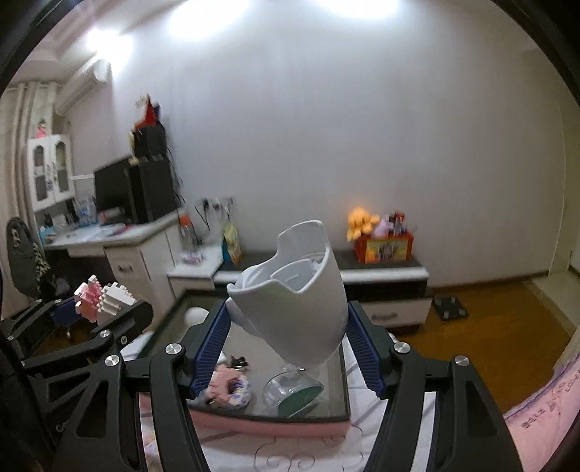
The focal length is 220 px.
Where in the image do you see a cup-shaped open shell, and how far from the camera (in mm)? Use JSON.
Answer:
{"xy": [290, 294], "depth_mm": 85}

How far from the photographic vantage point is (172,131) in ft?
3.84

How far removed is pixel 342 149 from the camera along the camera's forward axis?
3.724 ft

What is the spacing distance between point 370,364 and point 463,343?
1.42 meters

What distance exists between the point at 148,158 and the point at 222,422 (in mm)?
1275

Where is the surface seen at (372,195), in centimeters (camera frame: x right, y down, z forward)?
(50.7, -31.4, 121.6)

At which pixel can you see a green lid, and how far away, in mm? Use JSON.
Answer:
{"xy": [301, 401], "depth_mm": 195}

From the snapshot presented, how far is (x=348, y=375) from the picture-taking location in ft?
0.84

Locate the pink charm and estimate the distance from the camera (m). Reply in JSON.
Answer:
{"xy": [228, 385], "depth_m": 0.220}

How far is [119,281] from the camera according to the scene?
100.6cm

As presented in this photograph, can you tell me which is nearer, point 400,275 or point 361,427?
point 361,427

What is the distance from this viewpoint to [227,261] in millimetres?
1272

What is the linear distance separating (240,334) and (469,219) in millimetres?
1637

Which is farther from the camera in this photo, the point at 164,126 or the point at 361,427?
the point at 164,126

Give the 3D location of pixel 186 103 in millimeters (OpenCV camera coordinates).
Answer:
(-624, -920, 1095)

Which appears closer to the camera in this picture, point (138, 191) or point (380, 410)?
point (380, 410)

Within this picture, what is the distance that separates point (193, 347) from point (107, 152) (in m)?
2.01

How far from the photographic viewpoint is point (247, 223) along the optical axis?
4.476 feet

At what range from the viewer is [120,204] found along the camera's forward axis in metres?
1.23

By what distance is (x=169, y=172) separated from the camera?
1180 mm
